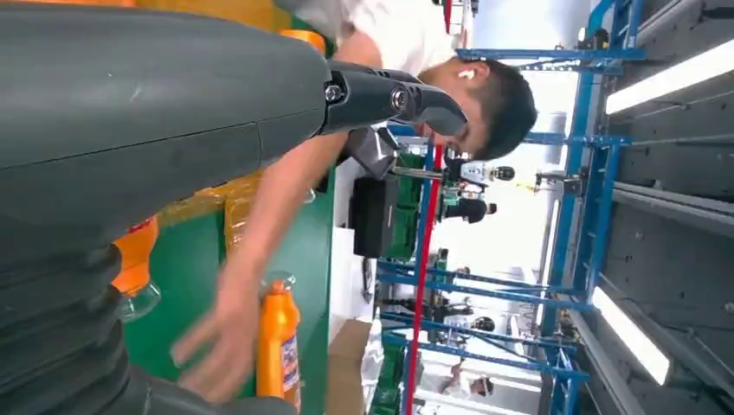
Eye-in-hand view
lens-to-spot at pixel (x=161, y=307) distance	43.7 centimeters.
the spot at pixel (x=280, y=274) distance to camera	68.9 centimeters.
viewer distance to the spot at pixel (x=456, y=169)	270.8 centimeters.
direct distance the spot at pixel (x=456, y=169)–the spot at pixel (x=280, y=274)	220.2 centimeters.
